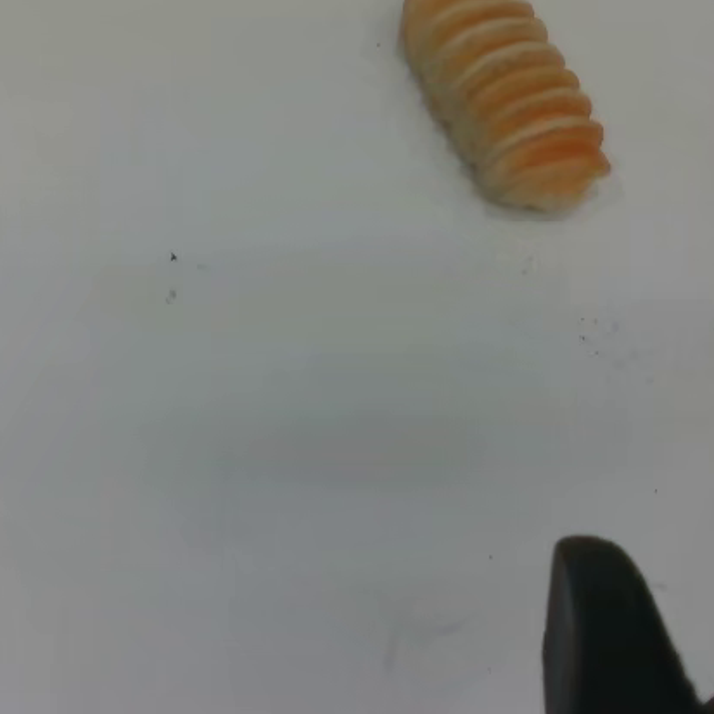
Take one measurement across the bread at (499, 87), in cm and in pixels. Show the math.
Physical span ~ 6.3 cm
Edges: (442, 124), (558, 51)
Span in the image = sqrt((558 - 442)**2 + (124 - 51)**2) = 137 px
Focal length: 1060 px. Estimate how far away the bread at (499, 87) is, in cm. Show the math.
Depth = focal length * physical span / span in the image = 1060 * 6.3 / 137 = 48.7 cm
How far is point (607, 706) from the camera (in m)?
0.089
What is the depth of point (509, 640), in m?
0.423
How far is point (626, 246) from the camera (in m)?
0.503
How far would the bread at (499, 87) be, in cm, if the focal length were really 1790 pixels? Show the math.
Depth = focal length * physical span / span in the image = 1790 * 6.3 / 137 = 82.3 cm
